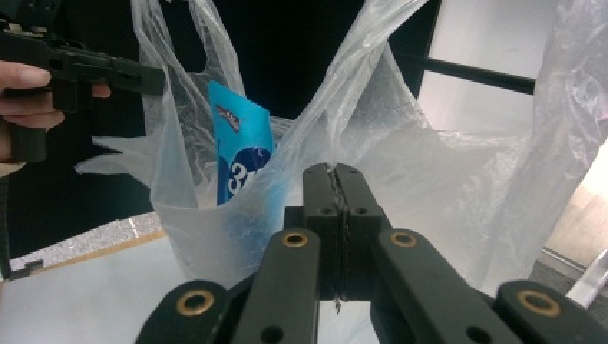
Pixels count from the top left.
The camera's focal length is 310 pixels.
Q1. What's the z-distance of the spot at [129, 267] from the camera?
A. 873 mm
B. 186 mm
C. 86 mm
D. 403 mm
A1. D

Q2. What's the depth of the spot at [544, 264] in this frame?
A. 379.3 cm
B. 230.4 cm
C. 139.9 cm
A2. C

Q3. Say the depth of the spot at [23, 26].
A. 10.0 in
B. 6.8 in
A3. A

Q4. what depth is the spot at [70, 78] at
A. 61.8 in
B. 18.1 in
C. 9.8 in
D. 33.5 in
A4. C

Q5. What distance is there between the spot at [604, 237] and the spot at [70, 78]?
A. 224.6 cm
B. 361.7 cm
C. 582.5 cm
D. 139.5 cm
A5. A

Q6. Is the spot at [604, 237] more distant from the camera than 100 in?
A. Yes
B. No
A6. B

